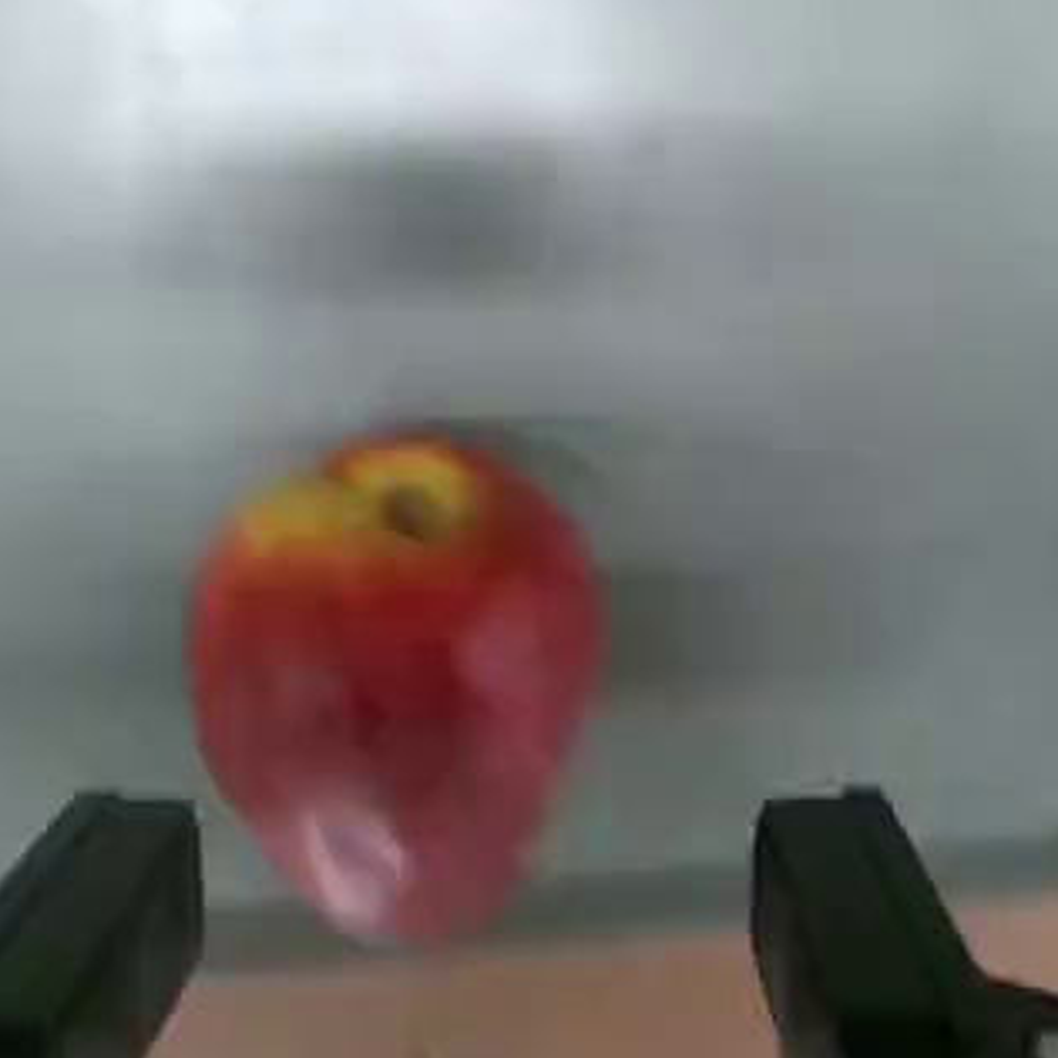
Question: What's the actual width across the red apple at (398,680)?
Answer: The physical width of the red apple at (398,680) comes out to 68 millimeters.

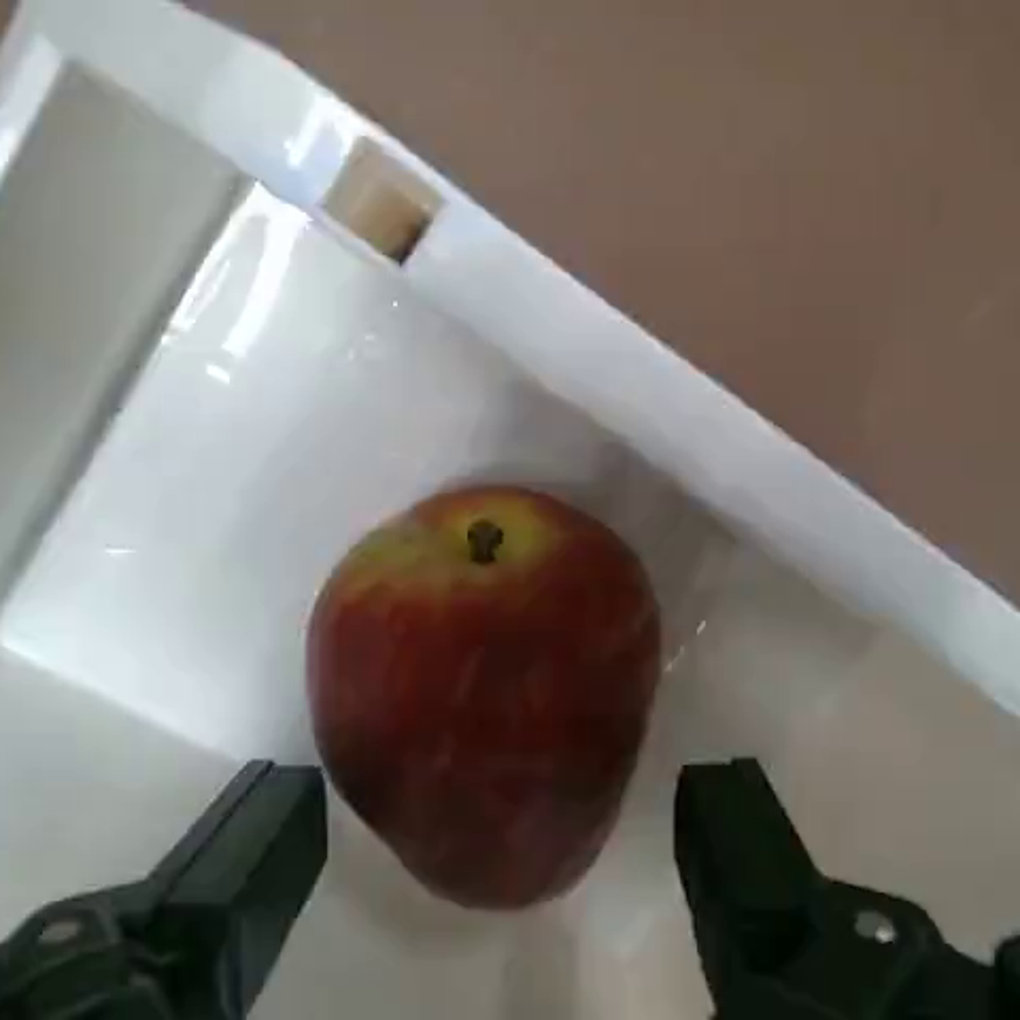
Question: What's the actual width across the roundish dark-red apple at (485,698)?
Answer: The physical width of the roundish dark-red apple at (485,698) comes out to 68 millimeters.

